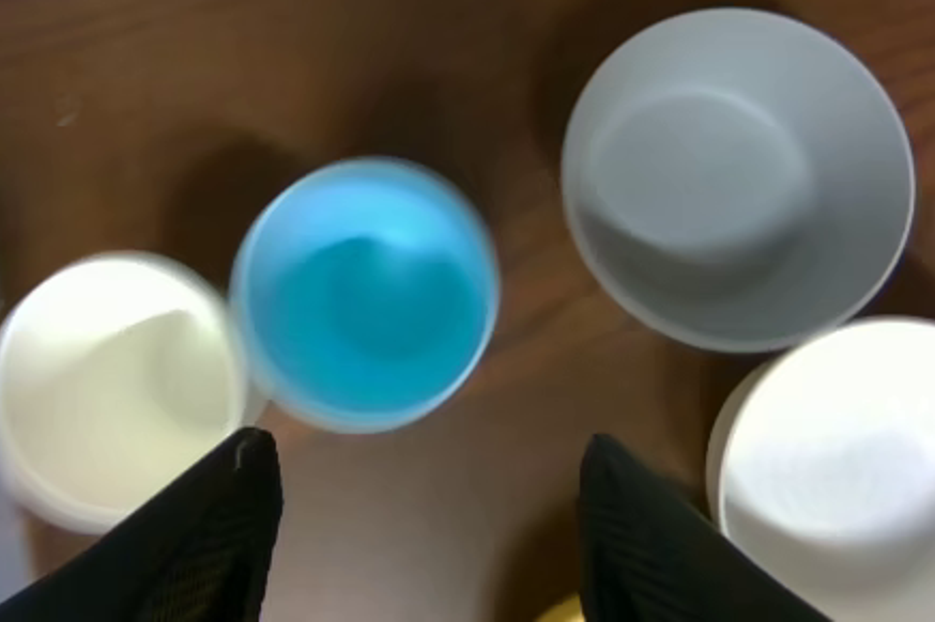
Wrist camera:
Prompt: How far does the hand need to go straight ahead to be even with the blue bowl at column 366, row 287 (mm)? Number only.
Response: 175

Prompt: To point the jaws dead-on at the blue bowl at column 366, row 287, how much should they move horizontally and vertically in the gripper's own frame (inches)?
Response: left by 0.9, down by 2.6

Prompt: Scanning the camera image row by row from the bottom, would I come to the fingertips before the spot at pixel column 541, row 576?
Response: no

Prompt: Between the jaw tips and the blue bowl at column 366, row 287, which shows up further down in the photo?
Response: the jaw tips

